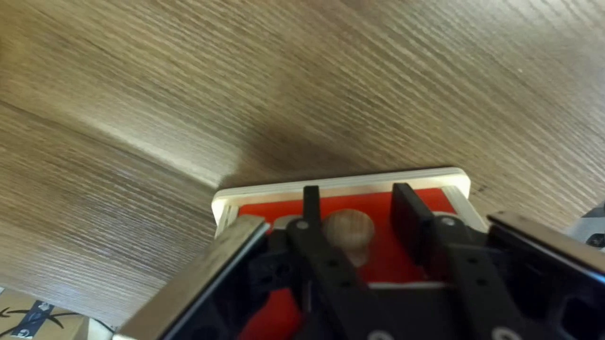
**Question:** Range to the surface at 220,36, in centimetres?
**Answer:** 16.7cm

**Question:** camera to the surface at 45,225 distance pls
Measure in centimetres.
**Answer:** 23.1cm

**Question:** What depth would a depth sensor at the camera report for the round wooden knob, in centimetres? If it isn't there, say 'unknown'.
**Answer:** 15.9cm

